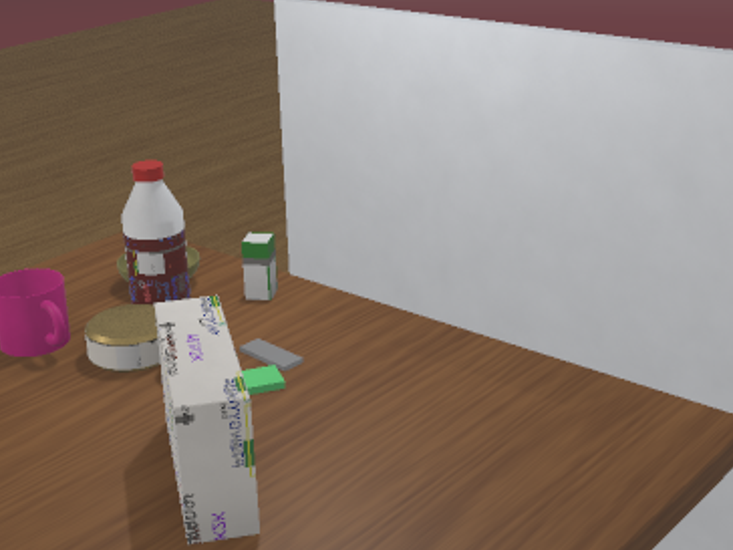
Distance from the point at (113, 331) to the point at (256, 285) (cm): 18.6 cm
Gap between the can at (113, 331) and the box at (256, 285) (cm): 11.2 cm
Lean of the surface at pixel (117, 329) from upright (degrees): 89°
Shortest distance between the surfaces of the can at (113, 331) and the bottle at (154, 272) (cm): 0.9 cm
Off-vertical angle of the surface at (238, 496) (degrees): 0°
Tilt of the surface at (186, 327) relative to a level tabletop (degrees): 0°
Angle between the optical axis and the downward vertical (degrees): 67°
